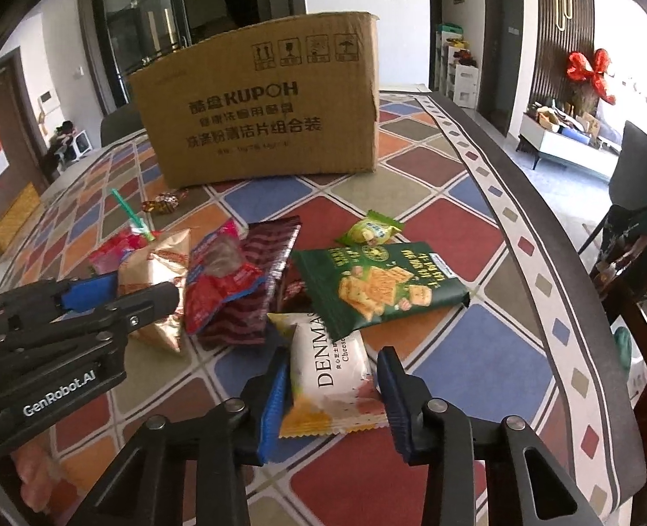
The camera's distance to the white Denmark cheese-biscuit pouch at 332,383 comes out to 9.3 centimetres.
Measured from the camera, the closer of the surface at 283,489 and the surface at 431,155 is the surface at 283,489.
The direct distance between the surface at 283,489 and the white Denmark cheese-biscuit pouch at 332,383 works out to 5.6 centimetres.
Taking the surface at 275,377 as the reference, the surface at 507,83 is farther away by 185.0 centimetres.
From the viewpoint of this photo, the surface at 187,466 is 9.3 centimetres away.
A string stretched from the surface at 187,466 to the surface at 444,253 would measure 20.0 centimetres.
